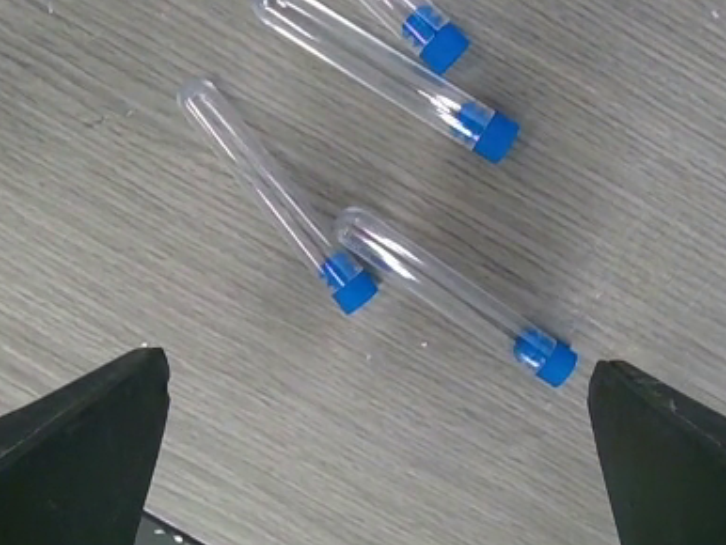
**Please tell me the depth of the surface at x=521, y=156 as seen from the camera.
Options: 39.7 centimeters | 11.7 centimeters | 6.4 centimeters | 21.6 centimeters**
21.6 centimeters

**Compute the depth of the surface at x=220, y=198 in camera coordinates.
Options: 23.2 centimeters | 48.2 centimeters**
23.2 centimeters

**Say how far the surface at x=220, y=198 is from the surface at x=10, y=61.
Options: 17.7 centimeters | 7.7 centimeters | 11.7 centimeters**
7.7 centimeters

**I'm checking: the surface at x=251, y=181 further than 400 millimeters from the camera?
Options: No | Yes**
No

